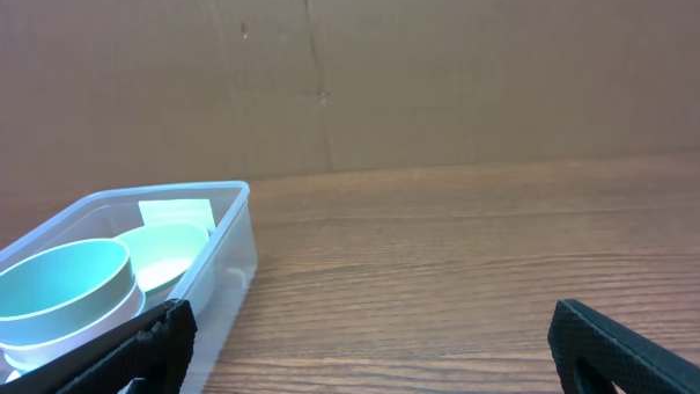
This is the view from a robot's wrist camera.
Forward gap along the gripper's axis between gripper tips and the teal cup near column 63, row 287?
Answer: Around 13.2 cm.
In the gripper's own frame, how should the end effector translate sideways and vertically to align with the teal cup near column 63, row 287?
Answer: 21.2 cm left, then 10.2 cm down.
